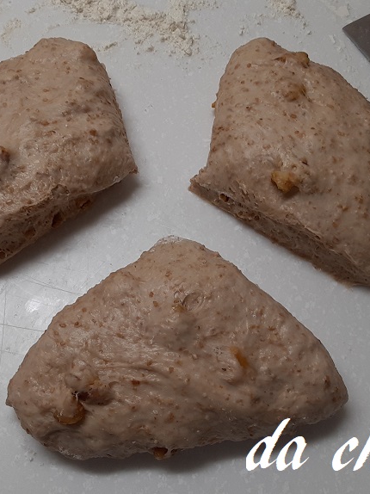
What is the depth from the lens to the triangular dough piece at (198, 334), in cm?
24.5
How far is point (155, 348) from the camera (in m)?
0.22
